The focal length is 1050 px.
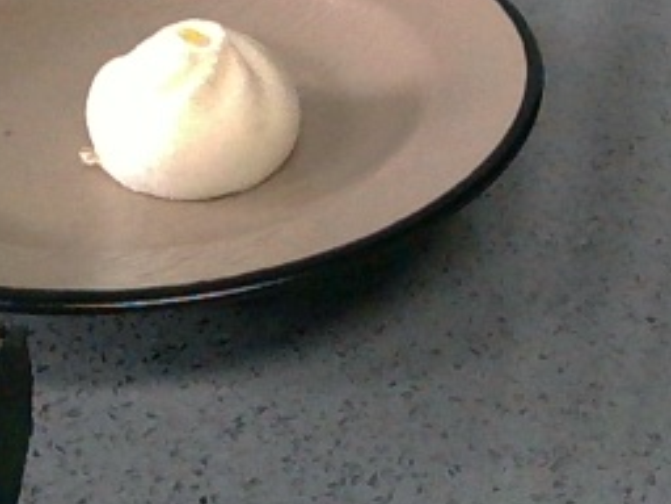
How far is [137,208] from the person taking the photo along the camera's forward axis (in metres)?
0.294

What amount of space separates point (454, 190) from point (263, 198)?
70 millimetres

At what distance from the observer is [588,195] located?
0.327 m

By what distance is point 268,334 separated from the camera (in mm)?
274

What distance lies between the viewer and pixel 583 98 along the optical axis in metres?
0.377

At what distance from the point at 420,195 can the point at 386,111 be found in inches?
2.77

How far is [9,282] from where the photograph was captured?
221mm

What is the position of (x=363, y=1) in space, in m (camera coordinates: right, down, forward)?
(0.009, -0.086, 0.351)

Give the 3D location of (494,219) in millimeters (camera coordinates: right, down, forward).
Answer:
(48, -10, 315)

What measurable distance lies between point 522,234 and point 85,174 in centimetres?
13.0

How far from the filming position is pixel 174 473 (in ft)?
0.782

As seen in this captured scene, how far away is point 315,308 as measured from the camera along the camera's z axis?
0.928 ft

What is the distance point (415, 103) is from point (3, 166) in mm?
123

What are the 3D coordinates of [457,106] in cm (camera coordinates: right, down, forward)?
(3.4, -4.1, 28.8)

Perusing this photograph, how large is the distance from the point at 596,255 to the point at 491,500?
9.6 cm

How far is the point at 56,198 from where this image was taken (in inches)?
11.81

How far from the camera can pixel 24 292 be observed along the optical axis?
21.7 cm
